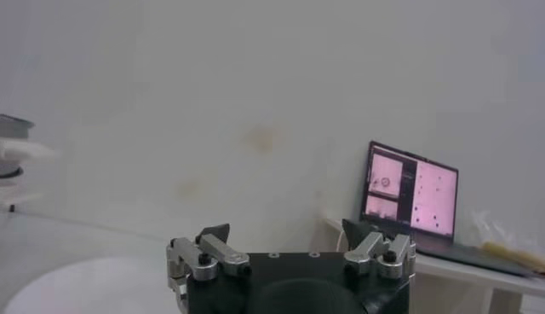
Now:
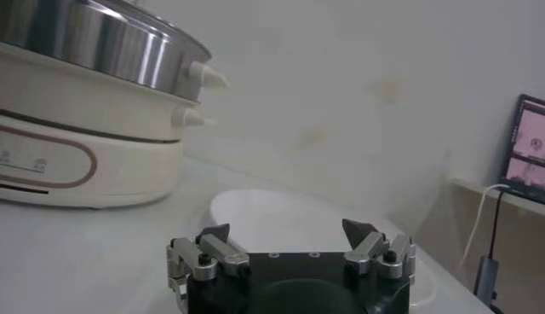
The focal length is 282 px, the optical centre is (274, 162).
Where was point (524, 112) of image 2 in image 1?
[374, 155]
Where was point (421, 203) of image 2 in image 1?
[299, 242]
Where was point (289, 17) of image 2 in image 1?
[160, 70]
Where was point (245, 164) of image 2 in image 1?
[117, 219]
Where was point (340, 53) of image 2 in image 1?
[213, 105]
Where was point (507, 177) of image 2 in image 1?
[366, 212]
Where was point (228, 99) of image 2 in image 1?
[95, 151]
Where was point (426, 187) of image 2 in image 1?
[302, 226]
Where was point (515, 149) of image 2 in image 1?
[370, 188]
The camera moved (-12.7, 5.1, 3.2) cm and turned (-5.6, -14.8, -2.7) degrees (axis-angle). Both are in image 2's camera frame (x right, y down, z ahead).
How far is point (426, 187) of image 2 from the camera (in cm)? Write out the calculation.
Match in image 1: (302, 226)
Lens distortion: small
Without the rotation = (302, 226) rotated by (5.6, 14.8, 2.7) degrees = (375, 203)
Shift in x = 375 - 426 = -51 px
Pixels from centre = 375 - 274 = 101 px
Depth = (focal length · move right - pixels from centre · move ahead) / shift = (282 · (-12.7) - 101 · 3.2) / (-51) = (-3581.4 - 323.2) / (-51) = -3904.6 / (-51) = 76.6 cm
